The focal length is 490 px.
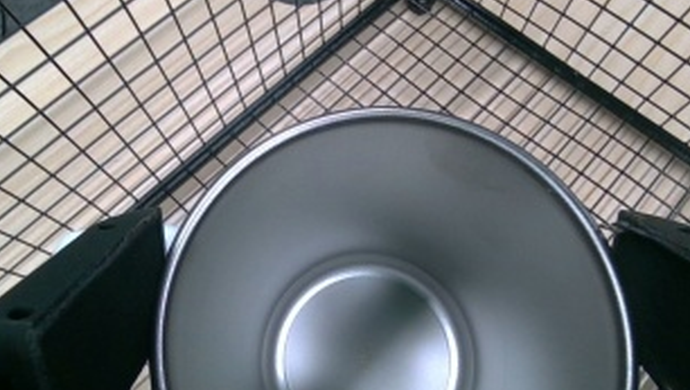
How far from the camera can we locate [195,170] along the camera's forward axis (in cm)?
22.2

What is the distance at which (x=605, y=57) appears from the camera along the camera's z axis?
222 mm

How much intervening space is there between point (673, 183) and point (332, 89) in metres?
0.16

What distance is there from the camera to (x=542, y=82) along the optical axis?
0.24 metres

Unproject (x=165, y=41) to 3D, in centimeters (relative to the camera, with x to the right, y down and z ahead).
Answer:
(-9.2, -7.9, 25.3)

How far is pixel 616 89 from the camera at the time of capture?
0.741ft

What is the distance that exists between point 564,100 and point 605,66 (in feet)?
0.10

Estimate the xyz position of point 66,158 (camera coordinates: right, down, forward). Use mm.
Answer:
(-130, -17, 227)

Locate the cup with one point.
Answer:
[391,309]

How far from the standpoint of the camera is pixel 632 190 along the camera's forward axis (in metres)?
0.22

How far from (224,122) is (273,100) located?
0.03m

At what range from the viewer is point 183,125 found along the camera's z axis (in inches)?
8.66

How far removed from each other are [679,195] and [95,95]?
27.5 centimetres

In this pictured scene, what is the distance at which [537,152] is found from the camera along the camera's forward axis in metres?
0.22

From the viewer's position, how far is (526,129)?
0.23m
